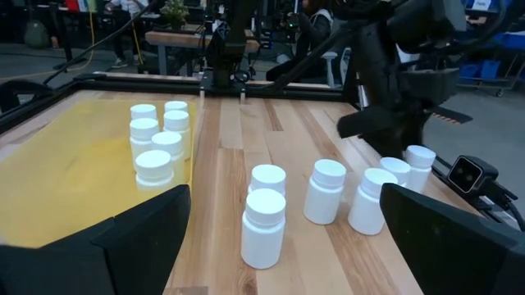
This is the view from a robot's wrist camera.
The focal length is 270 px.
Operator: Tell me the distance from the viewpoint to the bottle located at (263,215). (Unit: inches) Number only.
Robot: 8.8
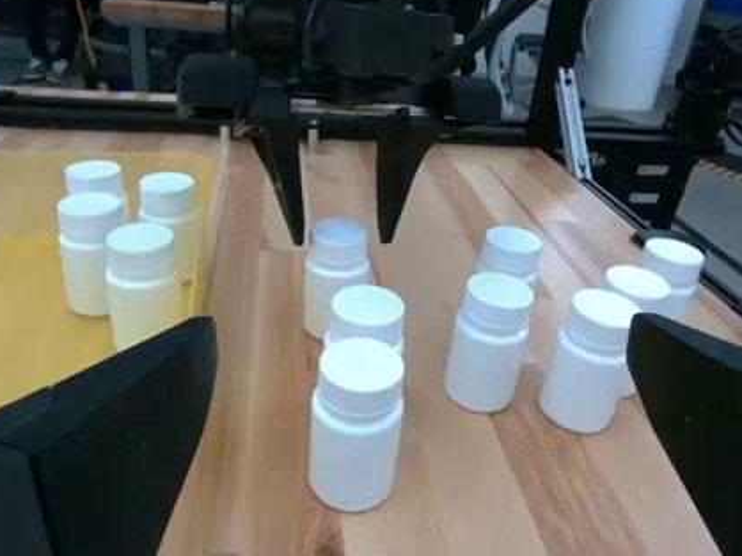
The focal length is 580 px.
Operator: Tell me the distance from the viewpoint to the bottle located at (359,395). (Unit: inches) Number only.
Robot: 8.9
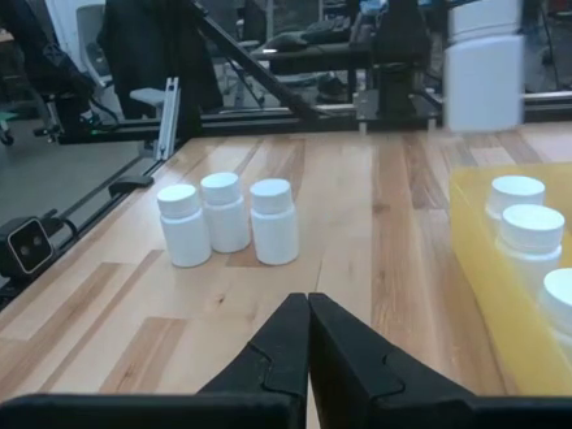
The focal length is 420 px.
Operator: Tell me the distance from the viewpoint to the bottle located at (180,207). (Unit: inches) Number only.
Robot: 14.5
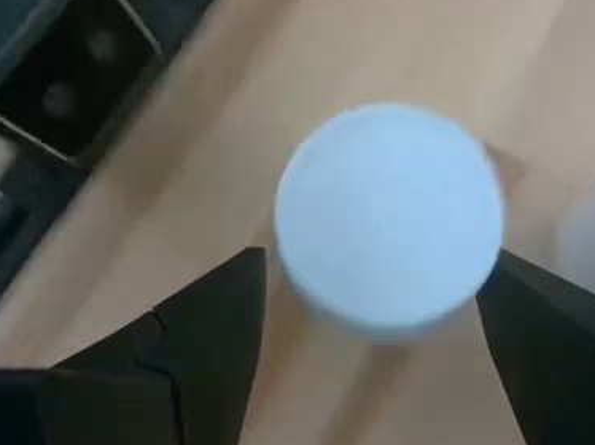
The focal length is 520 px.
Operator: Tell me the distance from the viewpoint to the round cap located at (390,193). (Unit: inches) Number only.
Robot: 3.5
